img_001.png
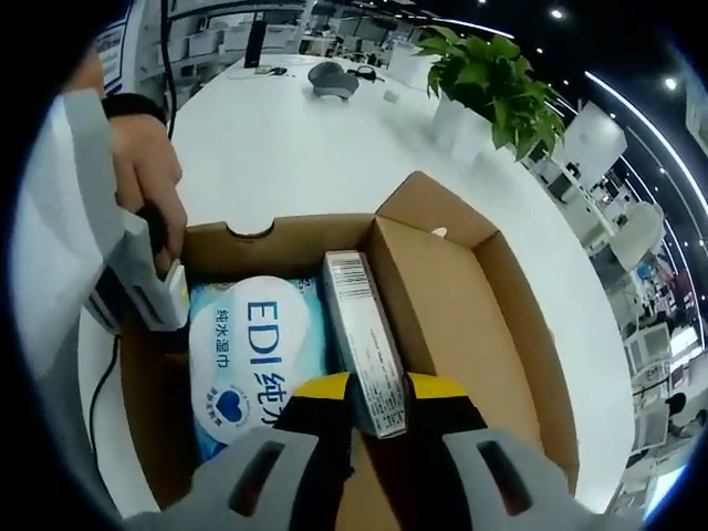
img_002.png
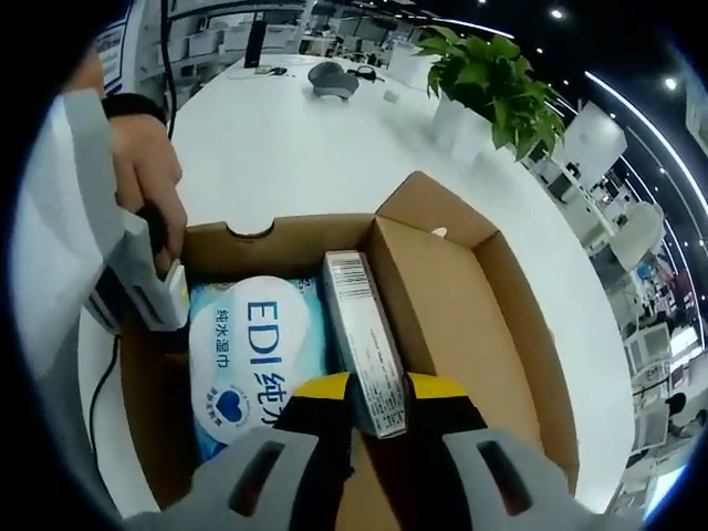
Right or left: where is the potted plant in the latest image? right
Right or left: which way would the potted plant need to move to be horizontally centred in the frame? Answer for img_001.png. left
